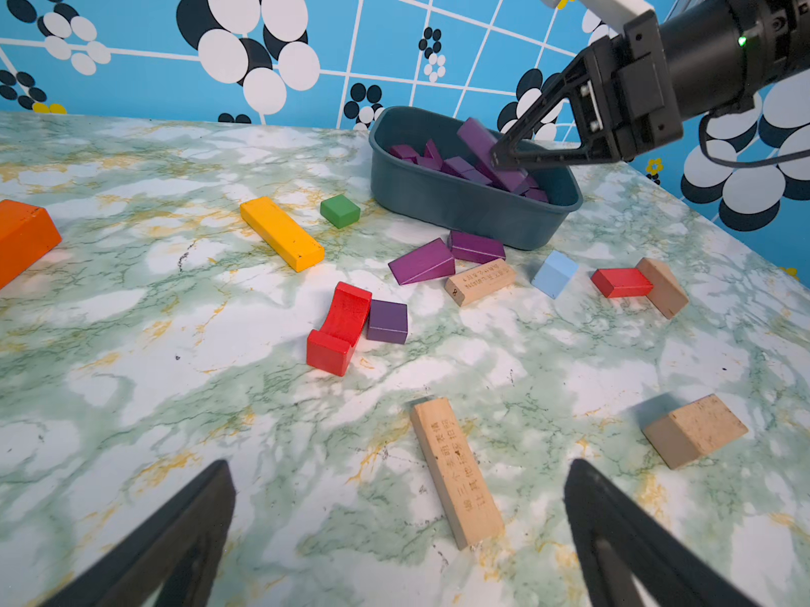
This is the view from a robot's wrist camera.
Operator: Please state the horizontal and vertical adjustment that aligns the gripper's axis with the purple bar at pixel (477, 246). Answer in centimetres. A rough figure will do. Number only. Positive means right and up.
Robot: (9, -4)
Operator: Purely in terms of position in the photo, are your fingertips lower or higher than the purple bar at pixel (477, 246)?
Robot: lower
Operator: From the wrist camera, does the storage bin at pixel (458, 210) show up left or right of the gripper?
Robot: right
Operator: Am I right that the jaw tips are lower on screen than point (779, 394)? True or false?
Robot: true
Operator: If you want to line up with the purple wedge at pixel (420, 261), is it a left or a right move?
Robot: right
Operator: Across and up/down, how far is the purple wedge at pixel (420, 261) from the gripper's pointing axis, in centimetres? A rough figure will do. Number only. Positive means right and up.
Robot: (3, -4)
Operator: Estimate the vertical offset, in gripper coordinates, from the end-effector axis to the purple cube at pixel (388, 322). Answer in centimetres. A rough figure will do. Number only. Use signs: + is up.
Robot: -6
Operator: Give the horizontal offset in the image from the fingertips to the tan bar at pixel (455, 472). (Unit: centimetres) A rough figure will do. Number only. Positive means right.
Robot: 4
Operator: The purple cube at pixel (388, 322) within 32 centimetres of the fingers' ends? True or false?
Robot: true
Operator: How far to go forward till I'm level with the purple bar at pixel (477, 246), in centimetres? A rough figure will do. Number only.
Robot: 28
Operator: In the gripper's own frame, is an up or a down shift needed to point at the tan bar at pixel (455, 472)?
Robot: down
